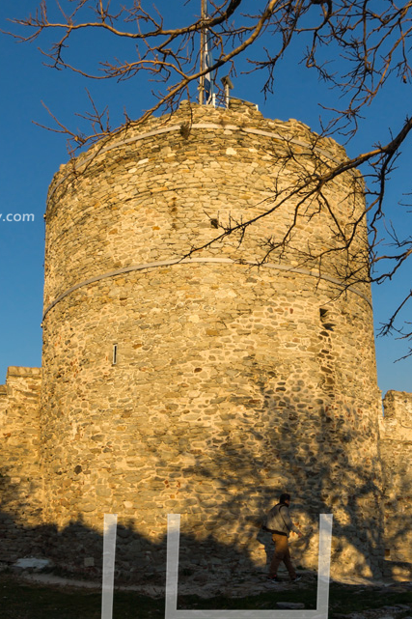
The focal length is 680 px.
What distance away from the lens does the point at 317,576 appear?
33.7 feet

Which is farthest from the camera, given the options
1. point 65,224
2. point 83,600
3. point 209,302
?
point 65,224

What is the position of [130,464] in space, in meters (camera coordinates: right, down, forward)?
(-1.28, 2.62, 11.30)

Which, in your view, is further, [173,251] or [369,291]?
[369,291]

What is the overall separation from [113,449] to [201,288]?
3173 mm

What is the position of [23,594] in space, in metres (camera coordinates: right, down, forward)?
(-2.80, 4.36, 10.06)

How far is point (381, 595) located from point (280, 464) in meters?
2.96

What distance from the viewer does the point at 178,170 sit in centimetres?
1237

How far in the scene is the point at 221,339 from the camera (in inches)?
454

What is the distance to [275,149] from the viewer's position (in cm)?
1270

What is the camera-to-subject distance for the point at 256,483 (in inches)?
432

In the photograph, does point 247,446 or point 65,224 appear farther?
point 65,224

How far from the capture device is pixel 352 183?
507 centimetres

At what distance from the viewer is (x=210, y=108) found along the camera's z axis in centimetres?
1278

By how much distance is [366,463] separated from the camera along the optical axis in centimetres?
1253

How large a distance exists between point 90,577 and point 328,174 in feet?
29.4

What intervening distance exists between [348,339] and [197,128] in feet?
15.8

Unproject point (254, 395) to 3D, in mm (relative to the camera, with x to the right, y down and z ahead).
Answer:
(814, 1452, 11380)

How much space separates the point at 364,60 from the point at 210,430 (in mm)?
7458

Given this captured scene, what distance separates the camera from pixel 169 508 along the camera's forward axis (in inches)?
427

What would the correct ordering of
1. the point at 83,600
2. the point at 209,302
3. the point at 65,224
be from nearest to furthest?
the point at 83,600
the point at 209,302
the point at 65,224

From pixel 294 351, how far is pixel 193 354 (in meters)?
1.81

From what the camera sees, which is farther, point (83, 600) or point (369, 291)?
point (369, 291)
